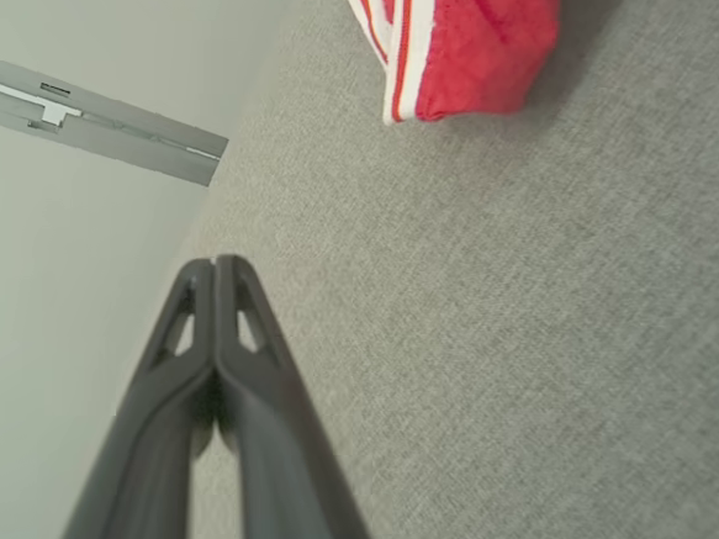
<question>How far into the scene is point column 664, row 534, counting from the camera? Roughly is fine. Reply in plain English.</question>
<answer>From the lens, point column 664, row 534 is about 0.15 m away.</answer>
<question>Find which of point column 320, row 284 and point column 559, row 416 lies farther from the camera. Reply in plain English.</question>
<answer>From the camera's viewpoint, the farther of point column 320, row 284 and point column 559, row 416 is point column 320, row 284.</answer>
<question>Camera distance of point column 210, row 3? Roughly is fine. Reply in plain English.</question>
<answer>Point column 210, row 3 is at a depth of 0.67 m.</answer>
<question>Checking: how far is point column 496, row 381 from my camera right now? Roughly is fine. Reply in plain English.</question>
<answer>Measured from the camera, point column 496, row 381 is 0.19 m away.</answer>
